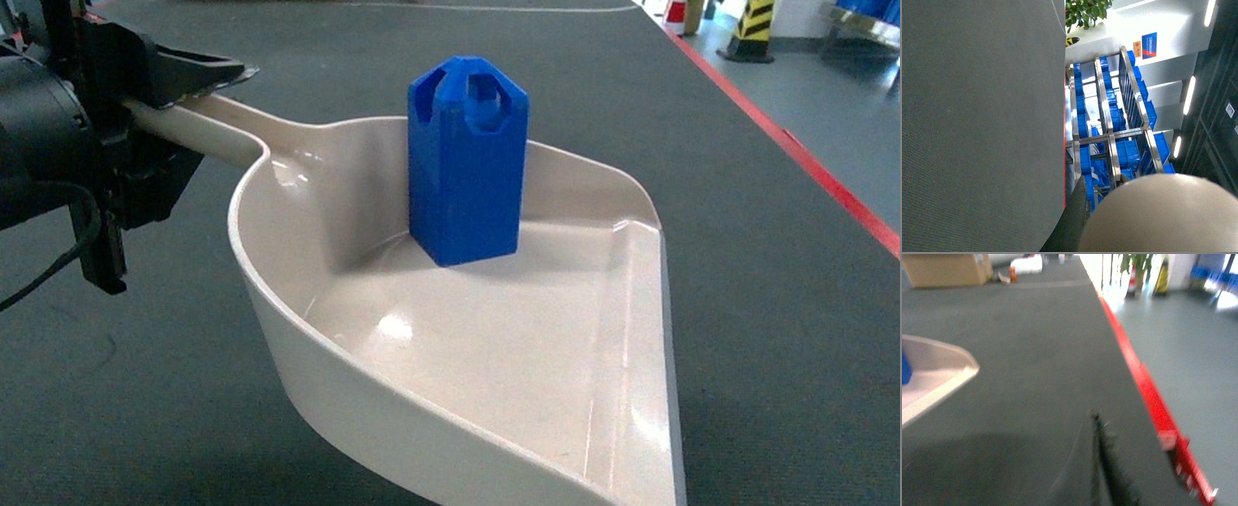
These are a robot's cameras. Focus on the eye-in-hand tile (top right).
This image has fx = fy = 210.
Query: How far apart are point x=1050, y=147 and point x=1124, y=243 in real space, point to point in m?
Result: 0.555
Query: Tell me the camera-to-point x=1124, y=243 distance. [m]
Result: 0.070
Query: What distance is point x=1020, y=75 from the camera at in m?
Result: 0.511
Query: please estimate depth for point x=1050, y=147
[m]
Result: 0.618
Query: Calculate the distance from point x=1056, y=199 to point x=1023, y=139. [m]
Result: 0.225
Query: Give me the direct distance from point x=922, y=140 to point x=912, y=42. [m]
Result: 0.110
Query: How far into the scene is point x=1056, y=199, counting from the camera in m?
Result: 0.583
